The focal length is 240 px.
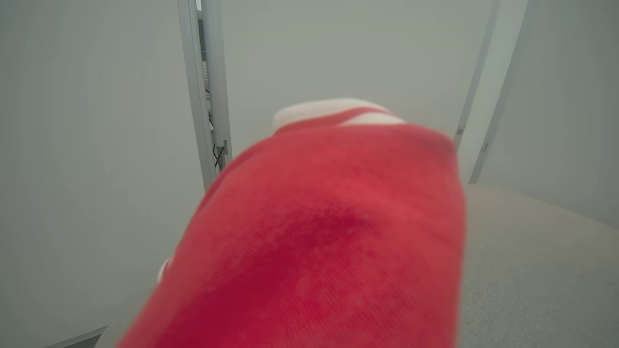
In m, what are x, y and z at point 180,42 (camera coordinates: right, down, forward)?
(-0.235, -0.242, 0.438)

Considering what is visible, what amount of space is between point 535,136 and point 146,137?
1.111 m

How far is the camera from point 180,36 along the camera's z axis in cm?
43.4

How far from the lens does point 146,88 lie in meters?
0.434

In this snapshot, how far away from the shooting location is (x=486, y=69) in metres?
0.856

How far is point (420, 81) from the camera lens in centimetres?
84.5

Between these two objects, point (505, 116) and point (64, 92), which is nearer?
point (64, 92)

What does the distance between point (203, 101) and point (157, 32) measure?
13.9cm

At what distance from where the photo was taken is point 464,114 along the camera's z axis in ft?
3.331

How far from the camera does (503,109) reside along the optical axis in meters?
0.834

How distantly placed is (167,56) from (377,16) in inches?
21.04

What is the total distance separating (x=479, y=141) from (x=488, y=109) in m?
0.130

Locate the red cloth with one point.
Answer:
(315, 231)

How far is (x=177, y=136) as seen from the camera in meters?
0.495

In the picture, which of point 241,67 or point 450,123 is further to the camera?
point 450,123

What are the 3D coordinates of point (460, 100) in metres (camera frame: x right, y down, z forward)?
(0.668, -0.319, 1.031)

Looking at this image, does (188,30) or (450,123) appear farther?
(450,123)

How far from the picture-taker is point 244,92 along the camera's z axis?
1.757ft
